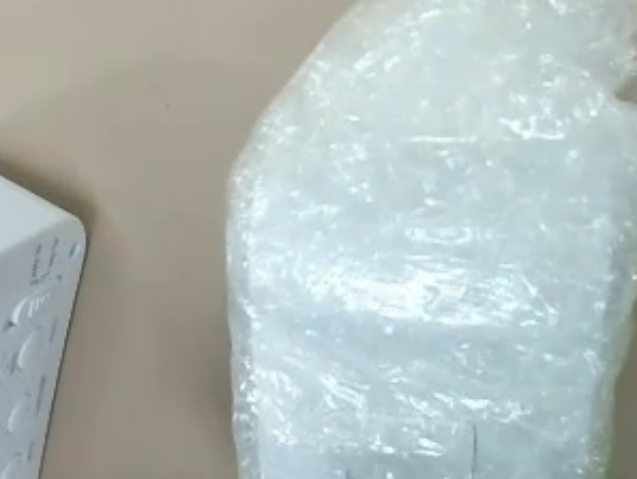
<question>what depth is the wrapped clock at (440, 351) at</question>
<answer>9.6 centimeters</answer>
<question>depth of the spot at (121, 276)</question>
<answer>19.7 centimeters</answer>
<question>How far away does the spot at (436, 59) sit from the point where this was shot?</question>
<answer>9.7 centimeters</answer>
<question>Please tell me the depth of the spot at (543, 209) as seen from the camera.</question>
<answer>9.1 centimeters</answer>
<question>In this picture, how far from the camera is the spot at (174, 385)?</question>
<answer>20.3 centimeters</answer>
